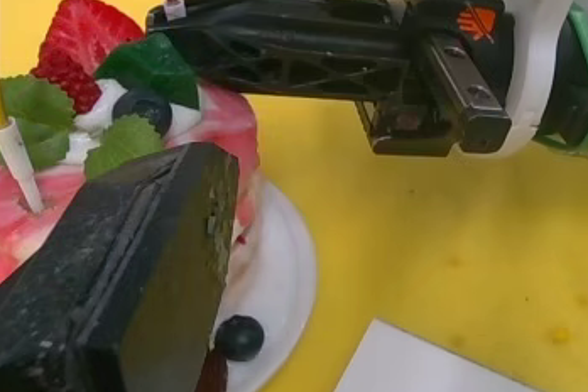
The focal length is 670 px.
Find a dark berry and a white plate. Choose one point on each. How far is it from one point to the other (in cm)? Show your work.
Dark berry: at (147, 103), depth: about 16.2 cm
White plate: at (276, 289), depth: about 21.1 cm
Gap across the image: about 6.3 cm
Depth gap = 21.1 - 16.2 = 4.9 cm
Straight-line distance = sqrt(gap across the image^2 + depth gap^2) = sqrt(6.3^2 + 4.9^2) = 8.0 cm
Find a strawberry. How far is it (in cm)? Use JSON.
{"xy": [58, 68], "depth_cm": 16.1}
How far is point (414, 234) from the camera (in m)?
0.252
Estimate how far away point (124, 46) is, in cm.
16.9
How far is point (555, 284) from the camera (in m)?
0.242
